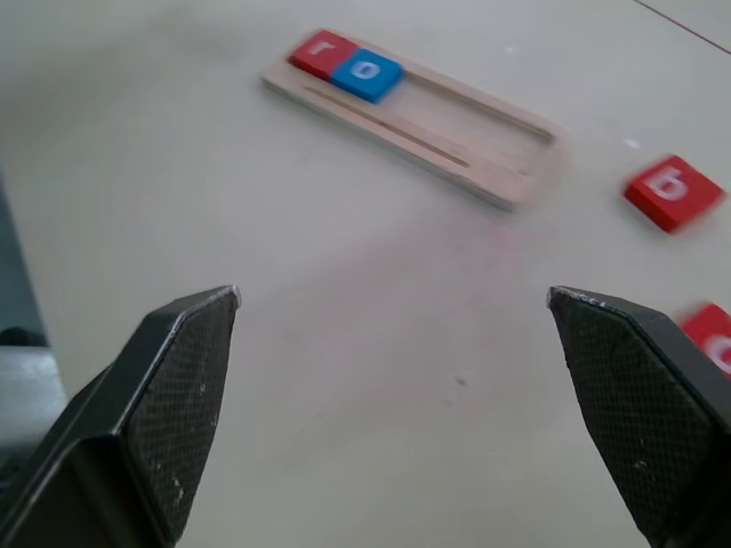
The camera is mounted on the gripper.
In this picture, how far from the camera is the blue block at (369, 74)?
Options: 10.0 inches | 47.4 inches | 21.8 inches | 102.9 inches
10.0 inches
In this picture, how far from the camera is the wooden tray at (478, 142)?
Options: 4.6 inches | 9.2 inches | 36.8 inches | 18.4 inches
9.2 inches
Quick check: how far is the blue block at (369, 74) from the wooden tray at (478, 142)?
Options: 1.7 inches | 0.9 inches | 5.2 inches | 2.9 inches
2.9 inches
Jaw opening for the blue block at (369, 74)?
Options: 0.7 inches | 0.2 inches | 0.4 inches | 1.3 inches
1.3 inches
